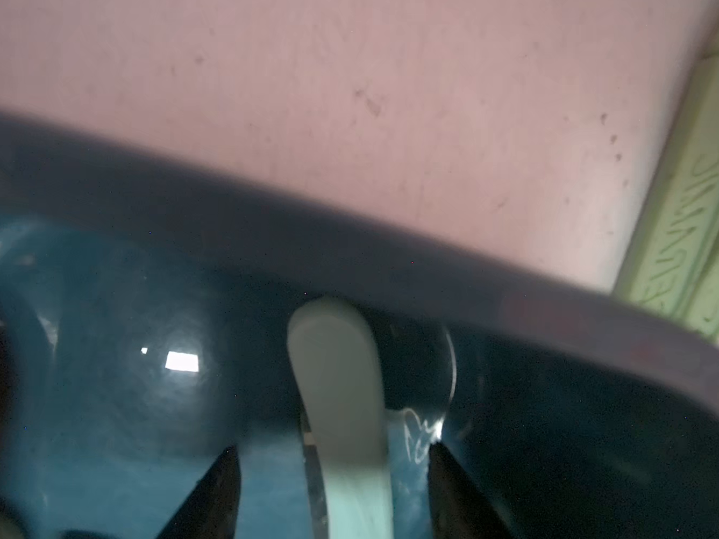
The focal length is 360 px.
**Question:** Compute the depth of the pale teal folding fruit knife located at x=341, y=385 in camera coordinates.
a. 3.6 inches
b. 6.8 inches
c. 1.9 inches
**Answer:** a

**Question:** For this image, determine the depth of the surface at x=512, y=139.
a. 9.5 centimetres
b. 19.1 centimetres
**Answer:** a

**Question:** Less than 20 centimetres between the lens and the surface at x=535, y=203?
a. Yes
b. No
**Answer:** a

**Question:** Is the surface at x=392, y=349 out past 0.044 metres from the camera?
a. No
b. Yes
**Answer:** b

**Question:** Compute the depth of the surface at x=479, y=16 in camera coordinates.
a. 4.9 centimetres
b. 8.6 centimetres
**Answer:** b

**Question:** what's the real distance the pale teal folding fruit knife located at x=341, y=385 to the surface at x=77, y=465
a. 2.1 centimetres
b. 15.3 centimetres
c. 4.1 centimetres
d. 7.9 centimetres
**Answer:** d

